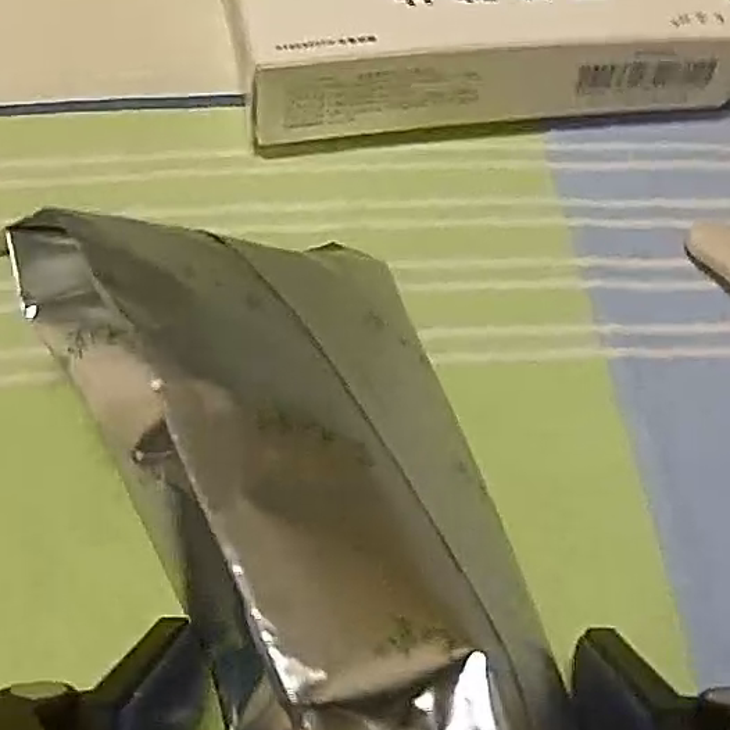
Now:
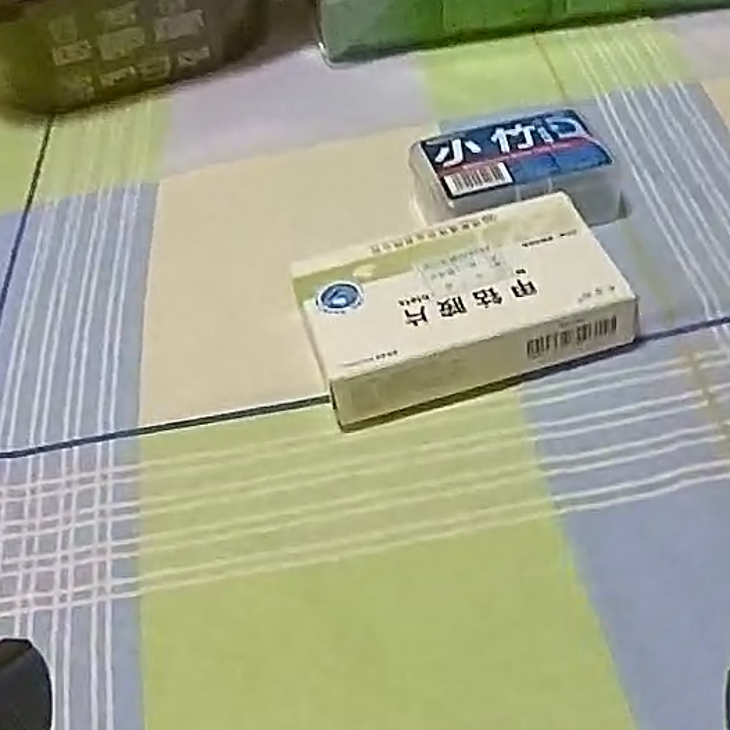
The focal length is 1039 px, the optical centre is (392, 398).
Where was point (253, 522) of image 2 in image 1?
hidden
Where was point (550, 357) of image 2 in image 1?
[605, 99]
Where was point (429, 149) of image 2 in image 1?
out of view
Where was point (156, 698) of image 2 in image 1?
out of view
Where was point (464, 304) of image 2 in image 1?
out of view
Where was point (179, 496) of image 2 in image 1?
out of view
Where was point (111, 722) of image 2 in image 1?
out of view
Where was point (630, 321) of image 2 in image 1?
out of view
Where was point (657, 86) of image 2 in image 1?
out of view
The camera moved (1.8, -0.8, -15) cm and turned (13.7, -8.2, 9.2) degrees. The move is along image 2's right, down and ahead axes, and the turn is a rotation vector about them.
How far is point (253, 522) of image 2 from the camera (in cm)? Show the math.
Match in image 1: hidden, so can't triangulate
Estimated depth ≈ 35.7 cm
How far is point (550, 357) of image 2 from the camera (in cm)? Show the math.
Match in image 1: (605, 99)
Lens distortion: too large to triangulate
Estimated depth ≈ 38.6 cm
